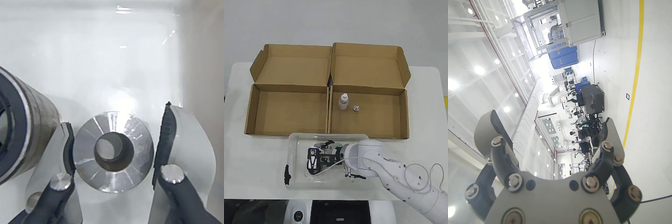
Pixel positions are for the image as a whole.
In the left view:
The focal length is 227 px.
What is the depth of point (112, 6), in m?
0.16
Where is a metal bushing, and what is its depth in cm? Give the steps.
Position in the image: (114, 173)
Opposite edges: (113, 111), (113, 192)
Size in the image = 192 - 111 = 81 px
Real size ≈ 3.7 cm
Depth = focal length · real size / size in the image = 227 · 3.7 / 81 = 10.4 cm
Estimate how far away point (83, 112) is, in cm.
15.5
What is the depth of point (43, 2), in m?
0.15
